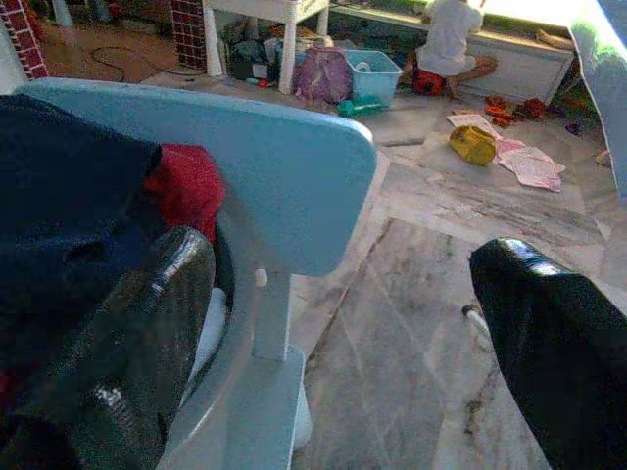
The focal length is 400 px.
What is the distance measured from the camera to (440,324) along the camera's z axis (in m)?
0.99

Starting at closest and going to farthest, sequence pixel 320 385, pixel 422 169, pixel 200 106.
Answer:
pixel 200 106
pixel 320 385
pixel 422 169

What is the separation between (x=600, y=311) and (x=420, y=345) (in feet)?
3.08

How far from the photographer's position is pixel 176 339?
0.08m

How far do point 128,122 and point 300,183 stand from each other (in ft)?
0.57

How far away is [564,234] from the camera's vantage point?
4.209ft

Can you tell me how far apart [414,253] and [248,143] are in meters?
0.88

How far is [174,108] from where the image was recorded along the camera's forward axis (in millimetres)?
369

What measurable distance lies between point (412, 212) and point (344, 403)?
2.253 feet

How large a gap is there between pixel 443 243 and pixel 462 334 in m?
0.32

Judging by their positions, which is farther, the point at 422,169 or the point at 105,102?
the point at 422,169

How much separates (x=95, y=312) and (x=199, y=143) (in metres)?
0.34

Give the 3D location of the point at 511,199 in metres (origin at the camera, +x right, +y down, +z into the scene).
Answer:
(0.707, -0.117, 1.405)

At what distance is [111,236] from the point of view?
24.0 centimetres

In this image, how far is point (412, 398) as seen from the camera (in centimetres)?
85.1

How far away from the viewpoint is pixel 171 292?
0.08 metres

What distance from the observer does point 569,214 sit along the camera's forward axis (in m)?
1.36

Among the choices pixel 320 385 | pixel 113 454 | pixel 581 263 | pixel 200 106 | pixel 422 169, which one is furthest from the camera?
pixel 422 169

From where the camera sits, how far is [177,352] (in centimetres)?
8.0

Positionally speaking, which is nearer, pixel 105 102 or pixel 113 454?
pixel 113 454

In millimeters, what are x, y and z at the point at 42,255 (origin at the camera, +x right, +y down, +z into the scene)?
(-134, 11, 196)

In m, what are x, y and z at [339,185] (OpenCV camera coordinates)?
(0.026, -0.045, 0.383)

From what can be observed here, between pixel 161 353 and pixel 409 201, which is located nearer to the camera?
pixel 161 353
